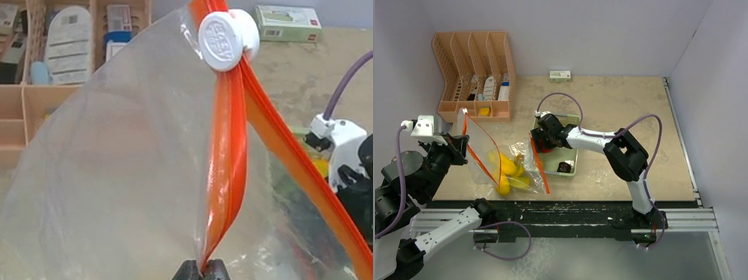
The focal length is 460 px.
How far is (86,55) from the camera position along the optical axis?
676mm

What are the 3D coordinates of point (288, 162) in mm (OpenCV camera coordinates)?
(34, 8, 152)

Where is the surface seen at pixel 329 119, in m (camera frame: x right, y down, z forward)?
(0.152, -0.022, 0.478)

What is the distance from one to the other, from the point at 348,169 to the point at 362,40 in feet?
1.60

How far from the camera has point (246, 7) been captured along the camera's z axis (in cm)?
83.1

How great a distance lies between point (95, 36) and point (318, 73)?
1.221ft

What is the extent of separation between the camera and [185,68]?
0.482 feet

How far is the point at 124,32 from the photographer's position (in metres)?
0.76

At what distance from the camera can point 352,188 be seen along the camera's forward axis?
429mm

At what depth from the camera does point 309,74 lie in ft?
2.56

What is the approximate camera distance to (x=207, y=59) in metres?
0.13

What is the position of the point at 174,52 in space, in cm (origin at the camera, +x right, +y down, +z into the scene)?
(-0.3, -2.7, 14.9)

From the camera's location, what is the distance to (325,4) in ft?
2.74

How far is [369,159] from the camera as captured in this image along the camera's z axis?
0.37 metres
